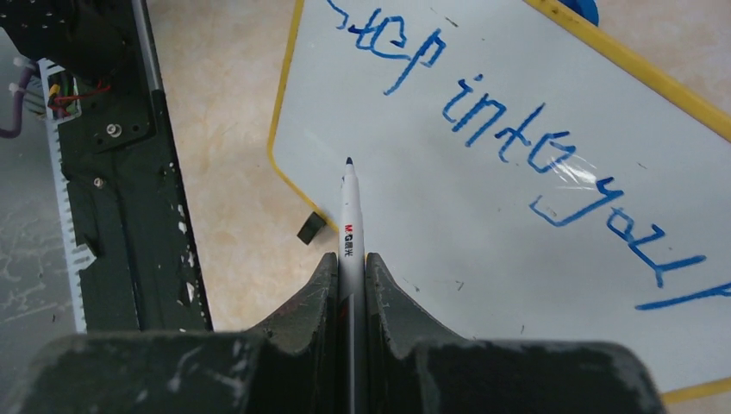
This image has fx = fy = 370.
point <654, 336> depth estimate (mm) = 180
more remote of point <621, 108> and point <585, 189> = point <585, 189>
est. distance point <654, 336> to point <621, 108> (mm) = 115
